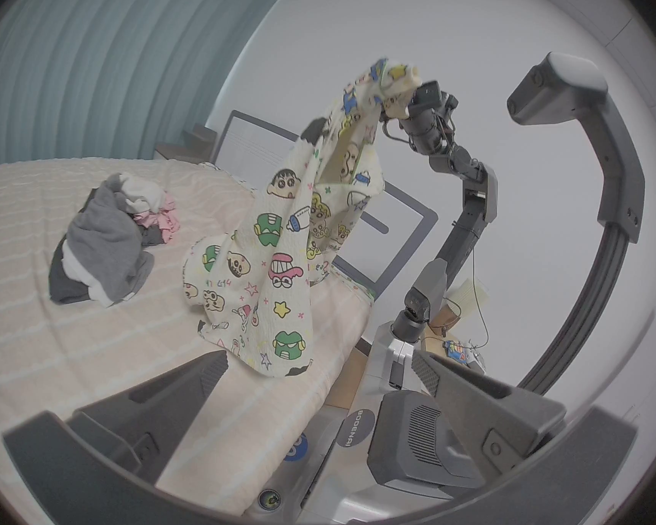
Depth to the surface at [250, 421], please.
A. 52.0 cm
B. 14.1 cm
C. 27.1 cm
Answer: C
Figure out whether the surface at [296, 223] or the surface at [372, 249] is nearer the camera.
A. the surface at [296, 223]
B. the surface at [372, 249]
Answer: A
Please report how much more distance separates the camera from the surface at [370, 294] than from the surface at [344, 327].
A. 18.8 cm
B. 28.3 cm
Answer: B
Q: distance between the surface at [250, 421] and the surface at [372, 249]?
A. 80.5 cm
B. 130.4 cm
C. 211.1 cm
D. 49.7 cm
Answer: A
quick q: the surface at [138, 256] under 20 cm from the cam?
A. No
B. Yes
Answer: A
